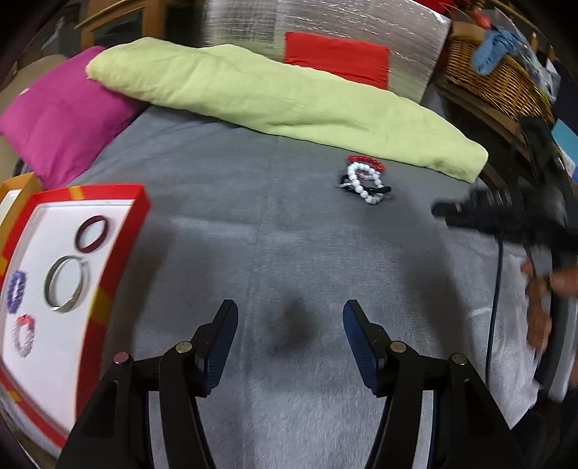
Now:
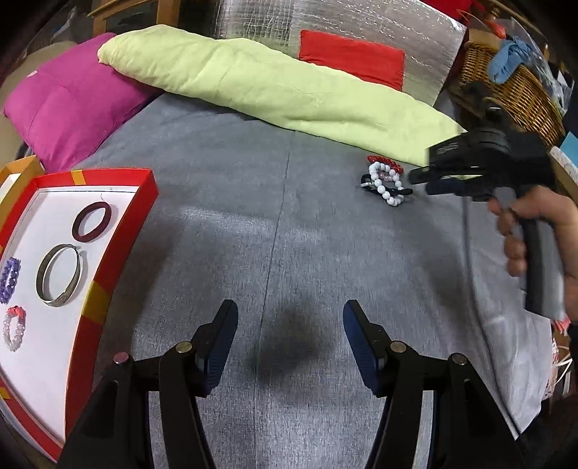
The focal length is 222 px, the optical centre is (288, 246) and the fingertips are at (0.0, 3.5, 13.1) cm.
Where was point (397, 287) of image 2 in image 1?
[375, 282]
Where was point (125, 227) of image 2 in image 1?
[122, 237]
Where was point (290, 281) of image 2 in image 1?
[270, 279]
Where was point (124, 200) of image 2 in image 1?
[120, 213]
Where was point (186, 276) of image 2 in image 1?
[179, 280]
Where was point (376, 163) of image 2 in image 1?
[355, 164]
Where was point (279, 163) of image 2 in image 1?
[262, 170]
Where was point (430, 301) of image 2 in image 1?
[409, 294]
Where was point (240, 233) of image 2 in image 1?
[226, 238]
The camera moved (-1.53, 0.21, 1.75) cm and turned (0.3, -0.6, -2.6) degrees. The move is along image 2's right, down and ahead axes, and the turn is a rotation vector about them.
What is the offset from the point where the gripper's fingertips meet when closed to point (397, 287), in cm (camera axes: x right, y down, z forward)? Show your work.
Match in image 1: (375, 282)
Lens distortion: too large to triangulate
Depth by eye ≈ 17.6 cm
Right of the camera ≈ 9.6 cm
Down from the camera ≈ 3.6 cm
From the fingertips = (right, down, depth) − fingertips = (9.6, 3.6, 17.6) − (0.0, 3.5, 13.1) = (9.6, 0.1, 4.5) cm
Between the fingers? no
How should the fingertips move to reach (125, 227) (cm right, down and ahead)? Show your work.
Match in image 1: (122, 237)
Lens distortion: too large to triangulate
Depth by eye ≈ 13.7 cm
Right of the camera ≈ -12.6 cm
Down from the camera ≈ -1.5 cm
From the fingertips = (right, down, depth) − fingertips = (-12.6, -1.5, 13.7) − (0.0, 3.5, 13.1) = (-12.6, -5.0, 0.6) cm
Between the fingers? no
